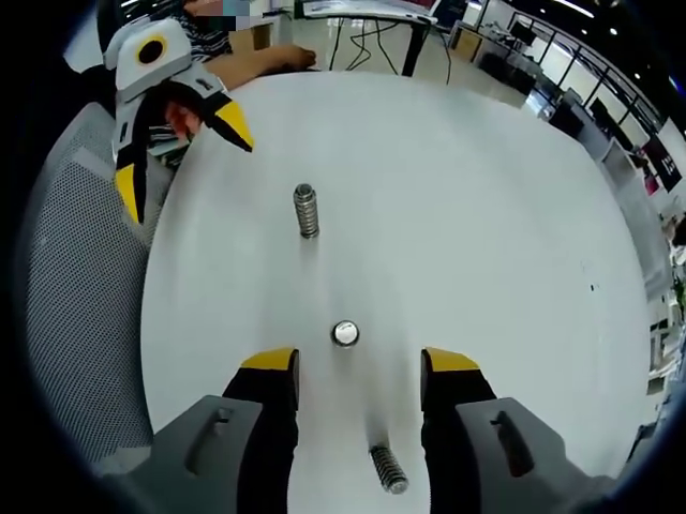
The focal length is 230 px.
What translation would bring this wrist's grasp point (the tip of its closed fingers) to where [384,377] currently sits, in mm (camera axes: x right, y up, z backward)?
(20, -32, -25)

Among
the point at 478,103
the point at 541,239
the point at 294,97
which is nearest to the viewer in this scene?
the point at 541,239

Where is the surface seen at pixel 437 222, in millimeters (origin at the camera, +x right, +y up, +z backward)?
(85, 31, -213)

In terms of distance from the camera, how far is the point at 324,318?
0.17 m

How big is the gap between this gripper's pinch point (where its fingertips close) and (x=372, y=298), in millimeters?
58

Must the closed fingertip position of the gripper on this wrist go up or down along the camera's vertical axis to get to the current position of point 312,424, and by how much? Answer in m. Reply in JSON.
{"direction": "down", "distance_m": 0.065}

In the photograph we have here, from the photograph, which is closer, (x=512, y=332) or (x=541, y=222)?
(x=512, y=332)

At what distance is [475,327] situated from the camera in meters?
0.17

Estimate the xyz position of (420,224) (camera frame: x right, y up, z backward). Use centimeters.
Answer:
(6.6, 2.8, -20.9)

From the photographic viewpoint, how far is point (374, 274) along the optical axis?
0.18m

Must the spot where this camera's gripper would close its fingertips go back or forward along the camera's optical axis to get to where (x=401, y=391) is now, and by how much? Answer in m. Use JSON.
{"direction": "forward", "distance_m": 0.021}

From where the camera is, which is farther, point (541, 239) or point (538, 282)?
point (541, 239)

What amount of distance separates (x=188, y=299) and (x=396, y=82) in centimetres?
47.7

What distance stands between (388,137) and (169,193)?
0.29 m

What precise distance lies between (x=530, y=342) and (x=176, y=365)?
1.107 ft

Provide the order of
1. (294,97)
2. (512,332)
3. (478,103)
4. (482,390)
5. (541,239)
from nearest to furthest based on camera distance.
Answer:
1. (482,390)
2. (512,332)
3. (541,239)
4. (294,97)
5. (478,103)

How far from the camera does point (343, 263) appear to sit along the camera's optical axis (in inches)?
7.33

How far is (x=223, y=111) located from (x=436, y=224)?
0.721 ft

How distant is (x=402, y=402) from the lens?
14.3cm

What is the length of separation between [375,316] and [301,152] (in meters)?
0.19

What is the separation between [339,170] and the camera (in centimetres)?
22.9

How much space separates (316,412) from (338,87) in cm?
44.4

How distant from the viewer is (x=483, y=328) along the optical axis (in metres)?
0.17

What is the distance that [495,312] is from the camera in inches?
7.03

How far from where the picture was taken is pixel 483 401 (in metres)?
0.06

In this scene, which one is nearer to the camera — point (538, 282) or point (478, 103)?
point (538, 282)

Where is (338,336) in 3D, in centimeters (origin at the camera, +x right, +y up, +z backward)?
(-1.0, -6.2, -16.1)
